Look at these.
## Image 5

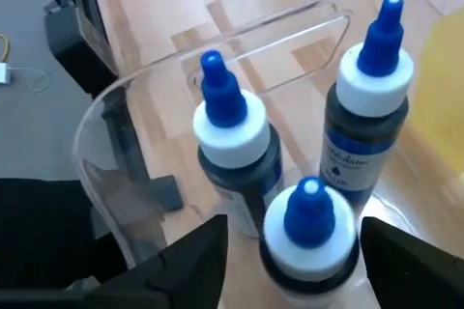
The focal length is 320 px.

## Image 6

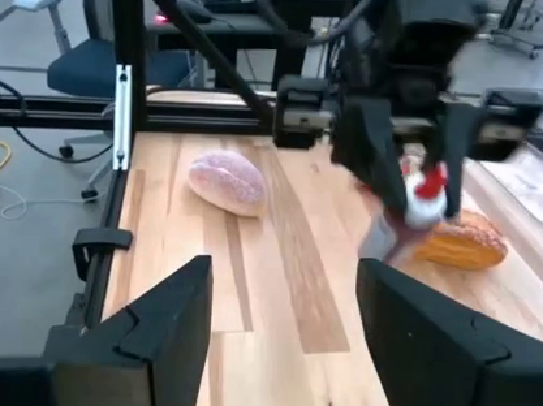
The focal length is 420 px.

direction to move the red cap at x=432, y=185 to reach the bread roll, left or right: left
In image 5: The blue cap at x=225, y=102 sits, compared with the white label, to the left in the photo.
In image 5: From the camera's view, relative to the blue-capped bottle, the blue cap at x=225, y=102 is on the left.
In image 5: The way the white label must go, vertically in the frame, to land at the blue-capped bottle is up.
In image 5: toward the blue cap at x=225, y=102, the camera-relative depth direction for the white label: closer
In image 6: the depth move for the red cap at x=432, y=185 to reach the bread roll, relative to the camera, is farther
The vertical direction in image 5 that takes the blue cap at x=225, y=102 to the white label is down.
